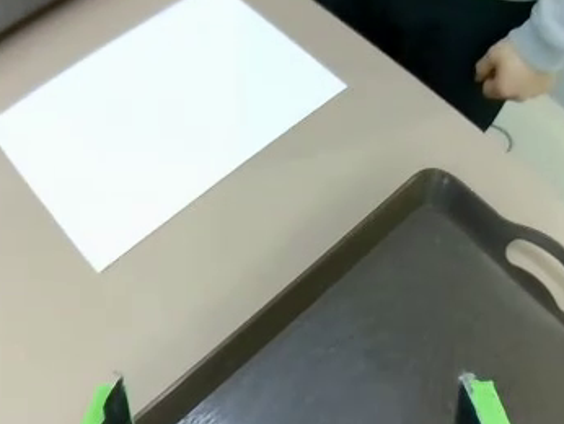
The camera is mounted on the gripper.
i need the depth for pixel [326, 20]
24.8 in
Give me the range from the camera to the tray at [405, 367].
17.7 in
I wonder if pixel [134, 160] is further away from the camera than pixel [398, 338]. Return a boolean.
True
